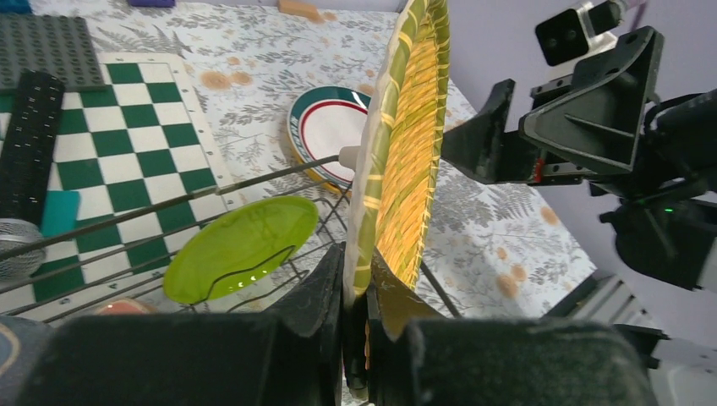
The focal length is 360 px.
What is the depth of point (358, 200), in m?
0.092
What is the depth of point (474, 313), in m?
0.498
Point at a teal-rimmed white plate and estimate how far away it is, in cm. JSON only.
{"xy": [327, 112], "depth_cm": 56.1}
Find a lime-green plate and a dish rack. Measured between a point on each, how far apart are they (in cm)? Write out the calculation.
Lime-green plate: pixel (243, 245), depth: about 31.5 cm
Dish rack: pixel (330, 234), depth: about 46.9 cm
Offset across the image: about 6.3 cm
Depth offset = 46.9 - 31.5 = 15.4 cm
Distance = sqrt(offset across the image^2 + depth offset^2) = sqrt(6.3^2 + 15.4^2) = 16.6 cm
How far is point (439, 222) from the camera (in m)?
0.560
